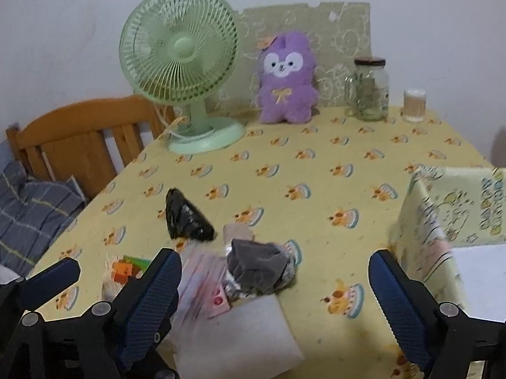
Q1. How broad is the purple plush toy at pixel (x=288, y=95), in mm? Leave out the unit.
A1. 123

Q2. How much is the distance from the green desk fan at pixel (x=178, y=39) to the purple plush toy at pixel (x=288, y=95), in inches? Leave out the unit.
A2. 10.9

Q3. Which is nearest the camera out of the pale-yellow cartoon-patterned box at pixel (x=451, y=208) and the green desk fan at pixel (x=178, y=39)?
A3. pale-yellow cartoon-patterned box

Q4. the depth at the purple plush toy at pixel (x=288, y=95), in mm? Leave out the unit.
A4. 585

